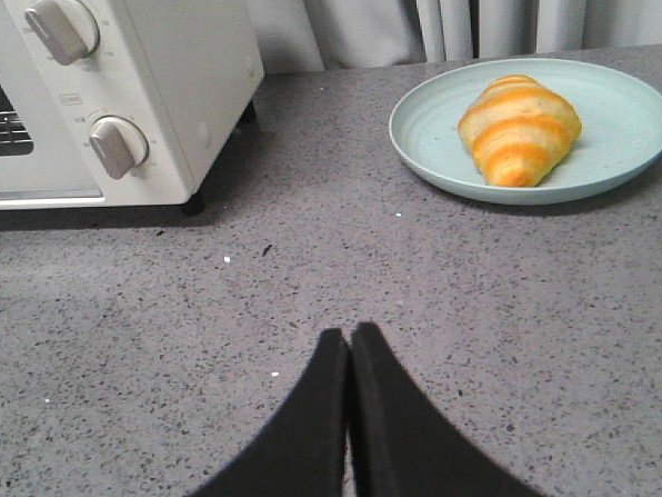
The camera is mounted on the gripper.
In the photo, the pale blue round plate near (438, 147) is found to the right of the gripper.
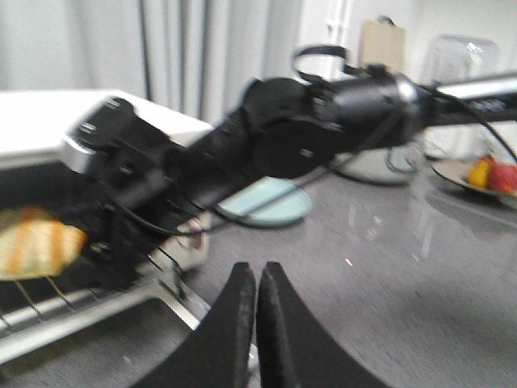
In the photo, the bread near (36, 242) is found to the left of the gripper.
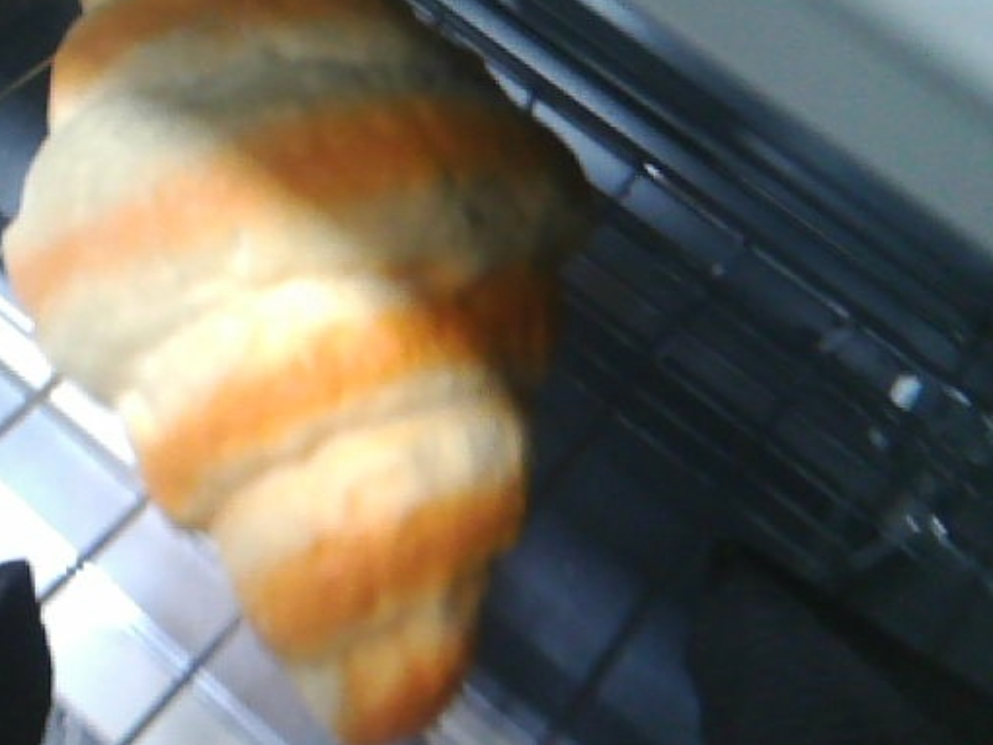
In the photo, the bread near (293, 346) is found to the left of the gripper.
